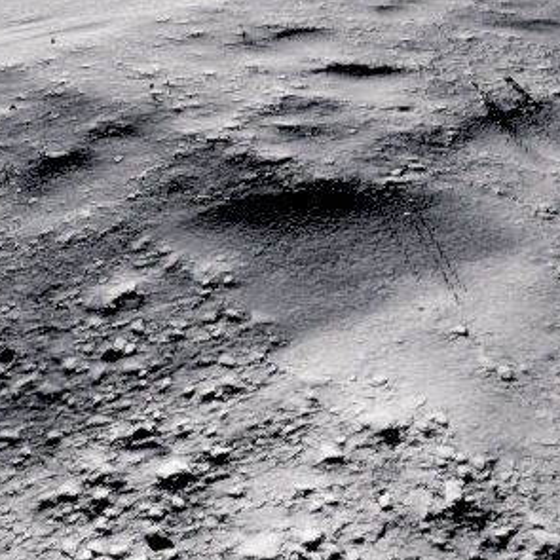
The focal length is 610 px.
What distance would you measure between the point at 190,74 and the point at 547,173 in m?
2.33

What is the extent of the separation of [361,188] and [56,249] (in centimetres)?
145

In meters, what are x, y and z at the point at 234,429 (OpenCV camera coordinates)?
(-0.15, 0.44, 1.99)

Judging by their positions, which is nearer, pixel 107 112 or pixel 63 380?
pixel 63 380

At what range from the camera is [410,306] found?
237cm

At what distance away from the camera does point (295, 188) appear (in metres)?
2.92

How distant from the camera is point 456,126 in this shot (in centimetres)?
356

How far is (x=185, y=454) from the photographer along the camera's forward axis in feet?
6.36

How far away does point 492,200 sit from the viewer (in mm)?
2865

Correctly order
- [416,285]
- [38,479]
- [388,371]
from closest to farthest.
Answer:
[38,479] < [388,371] < [416,285]

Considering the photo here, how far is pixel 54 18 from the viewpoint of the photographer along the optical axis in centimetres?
701

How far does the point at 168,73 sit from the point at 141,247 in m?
1.92

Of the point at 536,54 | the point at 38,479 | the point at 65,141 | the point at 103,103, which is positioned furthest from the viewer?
the point at 536,54

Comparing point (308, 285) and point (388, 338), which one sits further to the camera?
point (308, 285)

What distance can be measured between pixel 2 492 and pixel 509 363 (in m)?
1.62

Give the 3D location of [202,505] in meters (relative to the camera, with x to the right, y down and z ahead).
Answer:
(-0.22, 0.59, 1.79)

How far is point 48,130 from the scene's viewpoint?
11.2ft

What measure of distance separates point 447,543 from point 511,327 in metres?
0.83

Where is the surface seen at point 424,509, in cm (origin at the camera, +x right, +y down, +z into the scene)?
(35, 56, 173)

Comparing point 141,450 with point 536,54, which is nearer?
point 141,450

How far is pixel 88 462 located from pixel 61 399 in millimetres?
303

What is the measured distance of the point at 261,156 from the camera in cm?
312

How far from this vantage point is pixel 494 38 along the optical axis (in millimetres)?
5173
